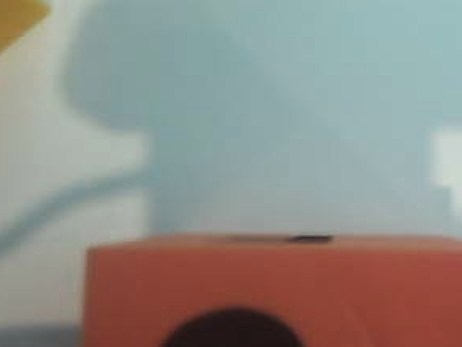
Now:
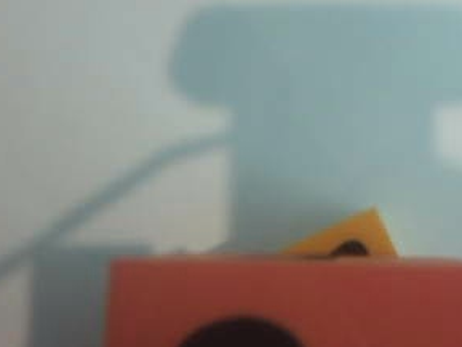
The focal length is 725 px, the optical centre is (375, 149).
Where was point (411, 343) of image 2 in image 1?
moved
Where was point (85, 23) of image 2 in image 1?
out of view
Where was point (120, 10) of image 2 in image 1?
out of view
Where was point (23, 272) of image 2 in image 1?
out of view
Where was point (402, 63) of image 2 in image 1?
out of view
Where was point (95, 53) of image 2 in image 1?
out of view
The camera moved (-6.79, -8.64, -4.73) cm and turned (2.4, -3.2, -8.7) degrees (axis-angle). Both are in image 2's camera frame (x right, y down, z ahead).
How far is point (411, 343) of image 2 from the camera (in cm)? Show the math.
In image 1: it moved, so can't triangulate
Estimated depth: about 9.3 cm
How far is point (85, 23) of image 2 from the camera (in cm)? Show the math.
In image 1: out of view, so can't triangulate
Estimated depth: about 20.2 cm
